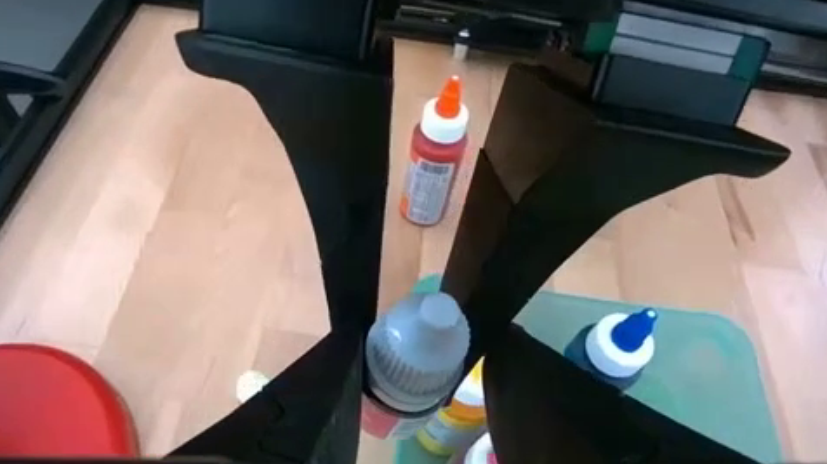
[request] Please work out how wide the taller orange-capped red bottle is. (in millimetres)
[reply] I'd put it at 33 mm.
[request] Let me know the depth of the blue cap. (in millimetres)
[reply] I'd say 253 mm.
